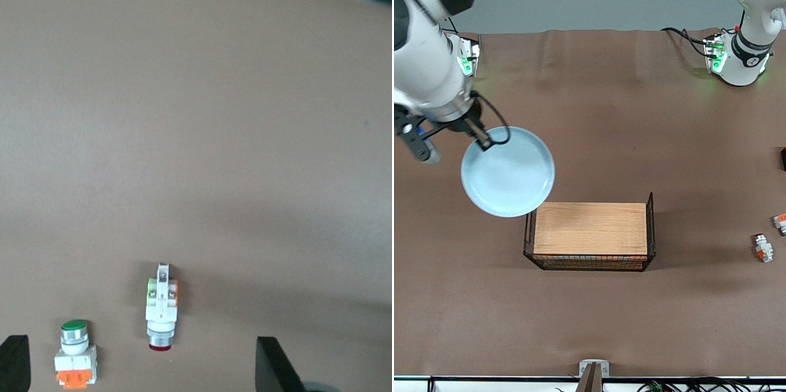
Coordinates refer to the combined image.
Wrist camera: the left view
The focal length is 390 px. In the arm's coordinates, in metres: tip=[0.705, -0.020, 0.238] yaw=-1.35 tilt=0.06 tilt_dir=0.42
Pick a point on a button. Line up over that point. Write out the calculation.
Button: pixel (161, 306)
Spot straight below the gripper: (159, 269)
Gap right in the image ≈ 0.001 m
Gap up in the image ≈ -0.035 m
Image right, in the arm's axes = (cos(yaw), sin(yaw)) = (cos(-1.35), sin(-1.35)) = (0.219, -0.976)
Image up, in the arm's axes = (-sin(yaw), cos(yaw)) = (0.976, 0.219)
Move = gap right × image right + gap up × image up = 0.001 × (0.219, -0.976) + (-0.035) × (0.976, 0.219) = (-0.034, -0.009) m
Goal = tip + move = (0.705, -0.020) + (-0.034, -0.009) = (0.671, -0.029) m
Distance to move = √((-0.034)² + (-0.009)²) = 0.035 m
Already lined up (within 0.02 m)? 0.035 ≥ 0.02, so no
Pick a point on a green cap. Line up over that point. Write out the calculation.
Green cap: pixel (75, 358)
Spot straight below the gripper: (159, 269)
Gap right in the image ≈ -0.087 m
Gap up in the image ≈ -0.089 m
Image right, in the arm's axes = (cos(yaw), sin(yaw)) = (cos(-1.35), sin(-1.35)) = (0.219, -0.976)
Image up, in the arm's axes = (-sin(yaw), cos(yaw)) = (0.976, 0.219)
Move = gap right × image right + gap up × image up = -0.087 × (0.219, -0.976) + (-0.089) × (0.976, 0.219) = (-0.106, 0.065) m
Goal = tip + move = (0.705, -0.020) + (-0.106, 0.065) = (0.599, 0.045) m
Distance to move = √((-0.106)² + 0.065²) = 0.124 m
Already lined up (within 0.02 m)? 0.124 ≥ 0.02, so no
